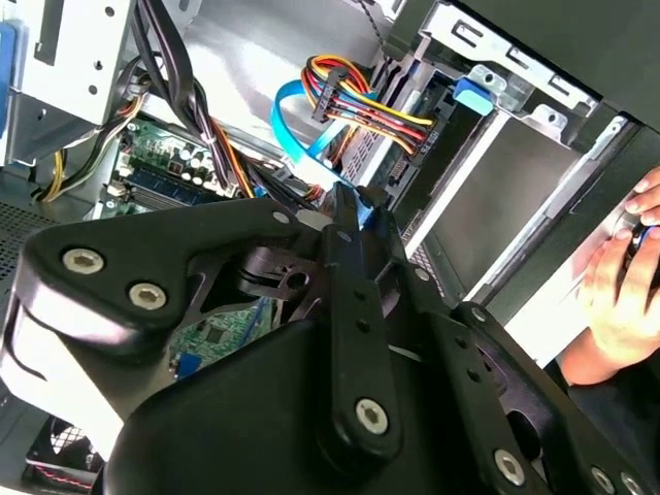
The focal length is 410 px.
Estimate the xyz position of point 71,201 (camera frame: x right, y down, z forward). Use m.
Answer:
(-0.216, -0.037, 0.340)

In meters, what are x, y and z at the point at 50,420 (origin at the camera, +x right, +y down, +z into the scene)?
(-0.223, 0.140, 0.323)

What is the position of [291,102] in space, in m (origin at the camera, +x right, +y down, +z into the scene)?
(-0.030, -0.113, 0.322)

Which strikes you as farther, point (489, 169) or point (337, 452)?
point (489, 169)

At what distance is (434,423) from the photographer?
0.078m

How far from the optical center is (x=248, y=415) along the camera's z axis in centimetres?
6.3

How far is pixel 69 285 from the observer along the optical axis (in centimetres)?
6.3

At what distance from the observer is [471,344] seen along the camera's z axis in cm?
9.4

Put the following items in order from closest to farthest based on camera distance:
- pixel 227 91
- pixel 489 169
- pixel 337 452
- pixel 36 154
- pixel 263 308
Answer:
pixel 337 452 → pixel 36 154 → pixel 489 169 → pixel 227 91 → pixel 263 308

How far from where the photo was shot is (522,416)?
0.327 ft

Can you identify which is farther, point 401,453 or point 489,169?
point 489,169

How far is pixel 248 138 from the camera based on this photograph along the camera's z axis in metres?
0.333

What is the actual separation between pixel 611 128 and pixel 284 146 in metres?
0.139

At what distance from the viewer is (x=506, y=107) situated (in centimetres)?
17.7

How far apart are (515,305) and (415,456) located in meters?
0.165

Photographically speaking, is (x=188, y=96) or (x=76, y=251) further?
(x=188, y=96)

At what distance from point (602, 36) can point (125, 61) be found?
232 mm

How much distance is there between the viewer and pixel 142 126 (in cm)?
31.0

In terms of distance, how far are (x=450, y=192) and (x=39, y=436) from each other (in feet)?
1.144

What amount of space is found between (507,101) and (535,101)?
0.039 feet

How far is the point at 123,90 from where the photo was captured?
235 millimetres

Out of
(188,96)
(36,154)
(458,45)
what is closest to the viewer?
(458,45)

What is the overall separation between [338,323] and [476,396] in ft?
0.098
